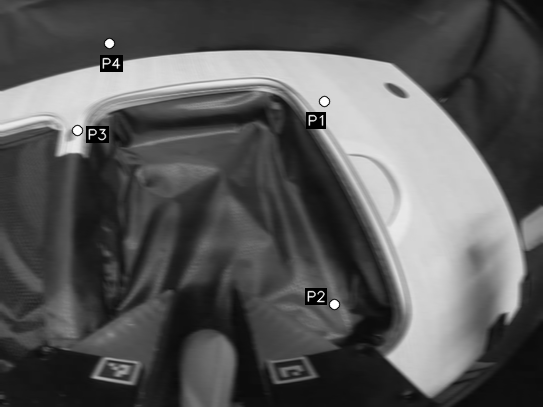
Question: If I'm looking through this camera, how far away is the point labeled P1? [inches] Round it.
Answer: 15 in

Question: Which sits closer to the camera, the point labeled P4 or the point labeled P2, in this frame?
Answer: the point labeled P2

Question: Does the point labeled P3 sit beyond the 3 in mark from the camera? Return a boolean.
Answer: true

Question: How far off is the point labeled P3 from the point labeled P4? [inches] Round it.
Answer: 10 in

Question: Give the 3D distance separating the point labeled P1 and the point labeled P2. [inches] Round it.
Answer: 13 in

